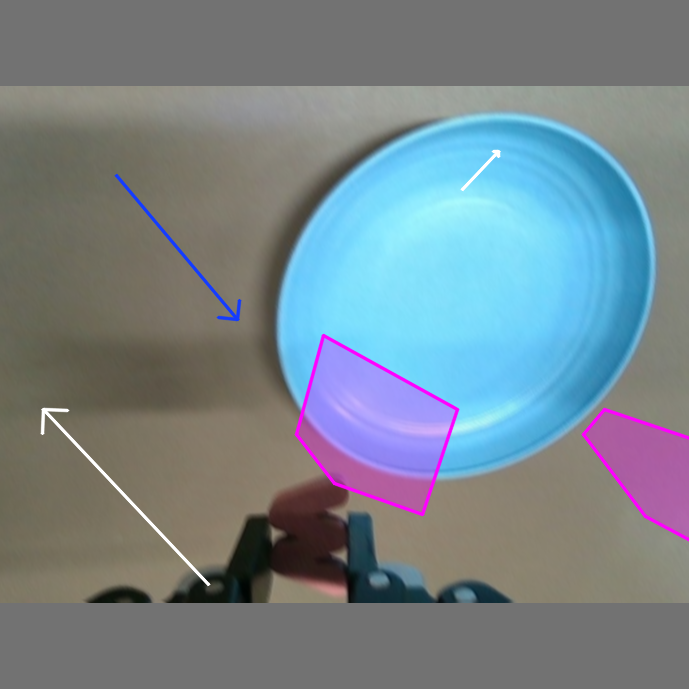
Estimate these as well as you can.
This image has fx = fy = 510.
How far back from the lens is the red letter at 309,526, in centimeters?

14.9cm

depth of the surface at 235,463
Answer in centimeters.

30.2cm

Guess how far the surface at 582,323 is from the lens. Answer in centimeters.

28.7cm

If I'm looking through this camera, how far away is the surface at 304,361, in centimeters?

26.2cm

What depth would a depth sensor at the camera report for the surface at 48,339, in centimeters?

25.3cm

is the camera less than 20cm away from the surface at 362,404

nope

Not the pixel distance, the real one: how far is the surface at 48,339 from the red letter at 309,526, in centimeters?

18.3cm

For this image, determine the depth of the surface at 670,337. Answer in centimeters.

31.0cm

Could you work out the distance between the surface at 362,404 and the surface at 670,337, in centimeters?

19.6cm

